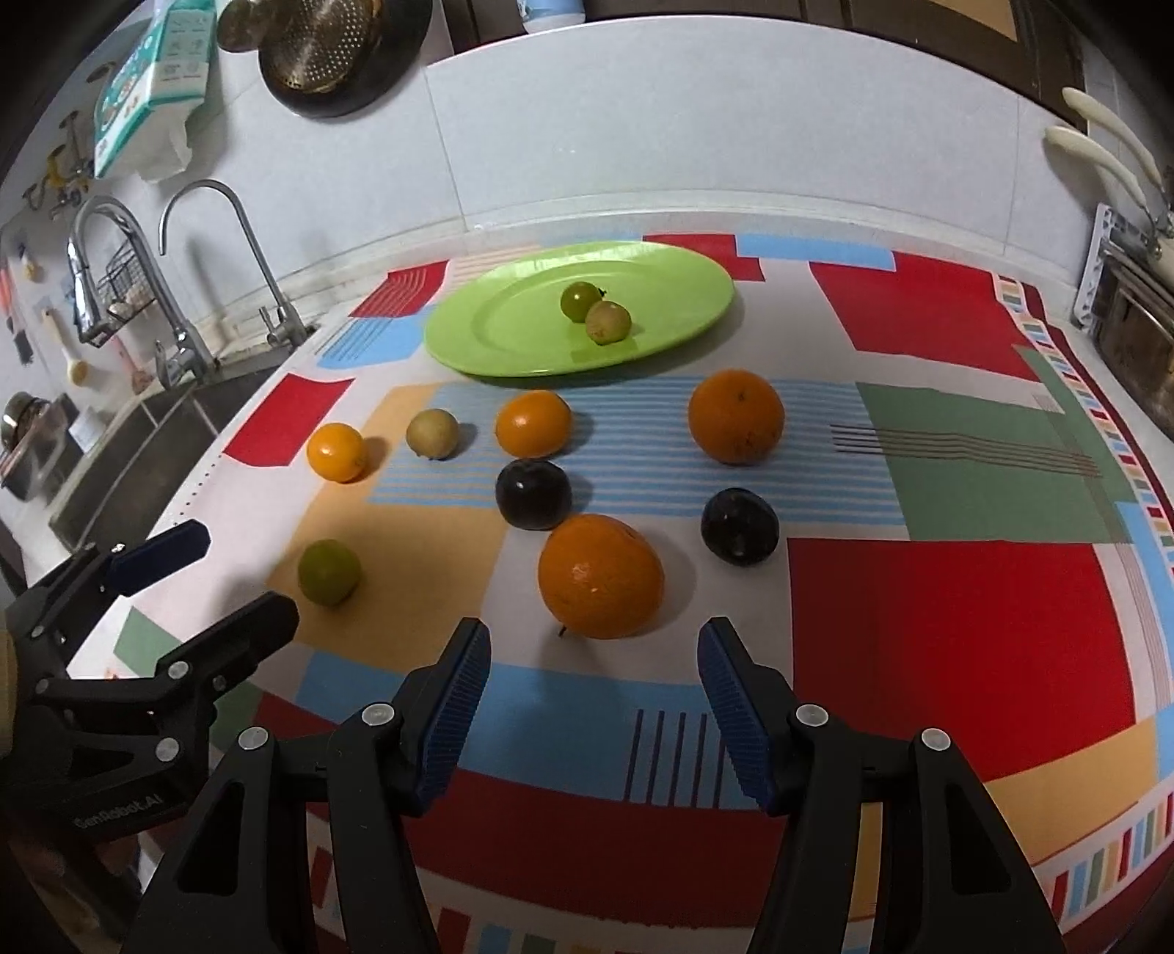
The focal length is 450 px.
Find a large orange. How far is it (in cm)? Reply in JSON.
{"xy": [601, 575], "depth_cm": 12.6}
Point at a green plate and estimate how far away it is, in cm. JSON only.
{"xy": [498, 329], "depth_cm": 29.8}
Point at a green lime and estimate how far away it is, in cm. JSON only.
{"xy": [329, 572], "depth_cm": 16.0}
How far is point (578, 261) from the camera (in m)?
0.35
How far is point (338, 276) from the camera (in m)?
0.45
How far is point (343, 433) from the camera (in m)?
0.21
